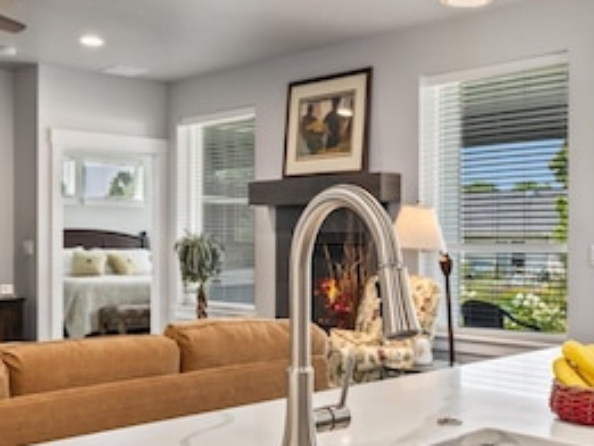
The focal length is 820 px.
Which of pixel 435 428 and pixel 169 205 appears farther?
pixel 169 205

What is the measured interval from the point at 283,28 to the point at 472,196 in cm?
170

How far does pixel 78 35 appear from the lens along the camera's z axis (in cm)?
593

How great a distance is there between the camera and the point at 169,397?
99.4 inches

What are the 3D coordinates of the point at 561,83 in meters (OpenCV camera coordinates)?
(1.55, -0.82, 4.65)

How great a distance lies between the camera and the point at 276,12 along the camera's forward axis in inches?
204

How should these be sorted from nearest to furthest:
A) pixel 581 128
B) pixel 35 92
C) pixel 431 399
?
pixel 431 399
pixel 581 128
pixel 35 92

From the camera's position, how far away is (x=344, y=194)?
3.80 ft

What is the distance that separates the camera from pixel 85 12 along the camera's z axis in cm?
533

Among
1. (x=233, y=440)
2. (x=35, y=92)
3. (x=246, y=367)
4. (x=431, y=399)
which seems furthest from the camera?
(x=35, y=92)

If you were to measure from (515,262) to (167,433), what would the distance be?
379 cm

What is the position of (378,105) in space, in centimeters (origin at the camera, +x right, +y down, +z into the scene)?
(58, -81, 562)

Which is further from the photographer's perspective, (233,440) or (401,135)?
(401,135)

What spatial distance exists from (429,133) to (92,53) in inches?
108

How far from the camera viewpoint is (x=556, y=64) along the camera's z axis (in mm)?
4618

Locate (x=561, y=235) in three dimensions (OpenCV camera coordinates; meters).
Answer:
(1.56, 0.07, 4.64)

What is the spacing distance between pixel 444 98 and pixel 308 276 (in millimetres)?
4296

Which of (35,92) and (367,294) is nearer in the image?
(367,294)

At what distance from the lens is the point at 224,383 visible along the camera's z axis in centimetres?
267

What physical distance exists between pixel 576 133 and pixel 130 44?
3.33m

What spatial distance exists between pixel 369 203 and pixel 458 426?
1.73ft

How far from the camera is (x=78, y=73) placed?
282 inches

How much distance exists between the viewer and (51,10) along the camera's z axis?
5299 mm
